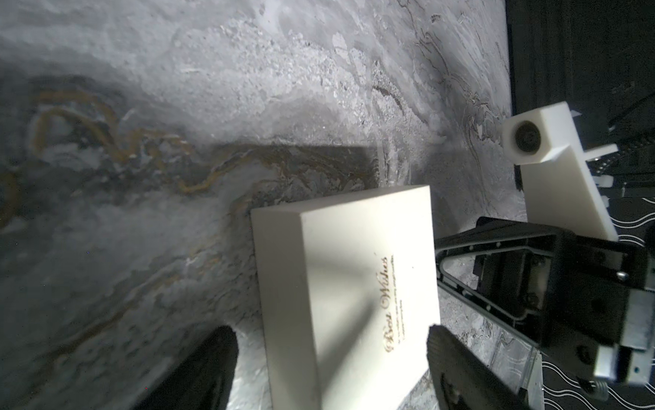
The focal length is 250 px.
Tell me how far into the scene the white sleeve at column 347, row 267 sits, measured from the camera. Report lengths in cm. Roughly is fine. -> Roughly 9 cm.
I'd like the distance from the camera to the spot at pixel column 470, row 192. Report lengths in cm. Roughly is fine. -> 29 cm.
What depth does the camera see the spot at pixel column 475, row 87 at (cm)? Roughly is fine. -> Close to 30 cm.
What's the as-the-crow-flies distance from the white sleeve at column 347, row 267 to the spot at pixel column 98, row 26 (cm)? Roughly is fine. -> It comes to 11 cm.
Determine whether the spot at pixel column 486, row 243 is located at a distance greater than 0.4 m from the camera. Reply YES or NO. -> NO.
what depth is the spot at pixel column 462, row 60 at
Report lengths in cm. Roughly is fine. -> The camera is 27 cm from the spot at pixel column 462, row 60.
